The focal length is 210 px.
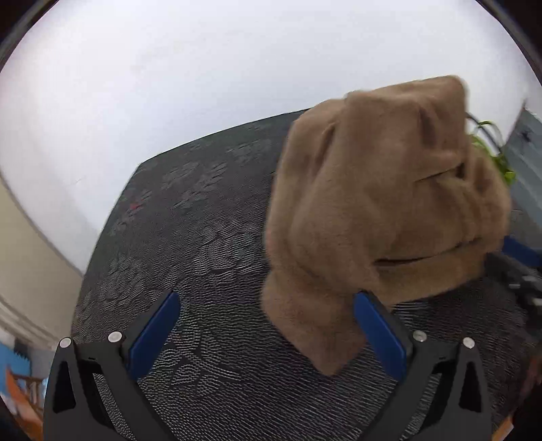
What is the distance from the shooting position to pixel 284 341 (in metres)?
0.145

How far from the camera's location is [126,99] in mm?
398

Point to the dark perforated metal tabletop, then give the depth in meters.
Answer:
[190,237], 0.252 meters

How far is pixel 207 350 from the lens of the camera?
0.494ft

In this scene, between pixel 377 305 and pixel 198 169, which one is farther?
pixel 198 169

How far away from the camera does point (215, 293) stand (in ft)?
0.621

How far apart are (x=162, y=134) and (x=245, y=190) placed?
42.9cm

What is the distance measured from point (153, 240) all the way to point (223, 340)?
187mm

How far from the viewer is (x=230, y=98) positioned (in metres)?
0.501

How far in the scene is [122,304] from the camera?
19.9 centimetres

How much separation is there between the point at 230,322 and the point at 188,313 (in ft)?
0.155

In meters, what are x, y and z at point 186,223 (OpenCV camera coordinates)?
(-0.114, -0.011, 0.275)

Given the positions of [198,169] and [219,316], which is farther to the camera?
[198,169]

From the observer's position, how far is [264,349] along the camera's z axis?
144mm

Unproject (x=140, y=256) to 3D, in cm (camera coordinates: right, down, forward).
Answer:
(-17.8, 3.5, 25.0)

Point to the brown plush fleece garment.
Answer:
(382,210)

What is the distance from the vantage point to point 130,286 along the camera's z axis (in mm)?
216

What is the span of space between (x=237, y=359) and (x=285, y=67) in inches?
25.98

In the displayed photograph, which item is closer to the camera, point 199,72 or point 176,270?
point 176,270
